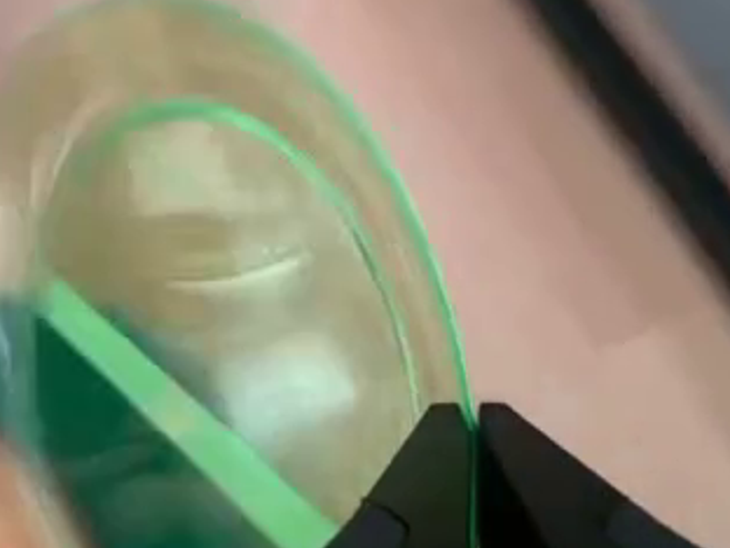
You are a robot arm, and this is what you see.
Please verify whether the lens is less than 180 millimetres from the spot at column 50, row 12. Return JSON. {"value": false}
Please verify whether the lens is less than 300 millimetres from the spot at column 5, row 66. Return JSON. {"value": false}
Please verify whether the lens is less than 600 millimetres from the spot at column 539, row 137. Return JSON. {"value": true}
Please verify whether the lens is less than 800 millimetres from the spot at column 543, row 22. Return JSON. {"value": true}
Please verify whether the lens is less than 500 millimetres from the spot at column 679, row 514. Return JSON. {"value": true}
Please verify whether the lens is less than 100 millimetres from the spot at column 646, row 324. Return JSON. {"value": false}
